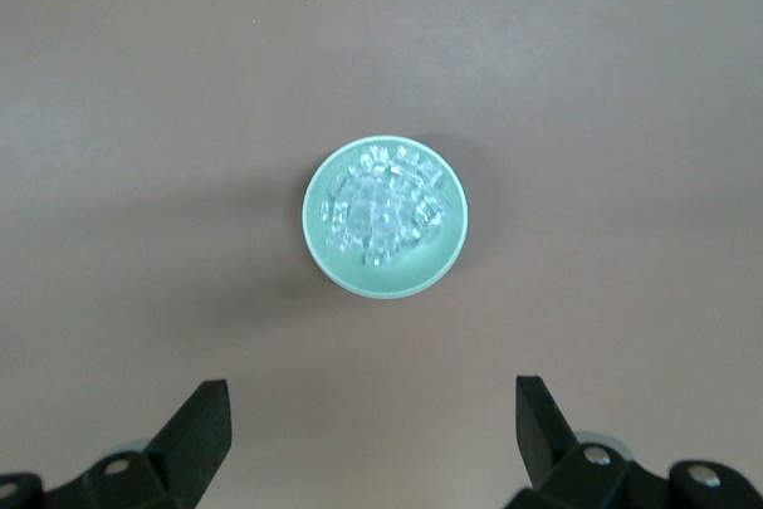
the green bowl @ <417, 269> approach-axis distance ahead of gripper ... 0.260 metres
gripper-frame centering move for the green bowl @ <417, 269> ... Right 0.024 metres, then down 0.023 metres
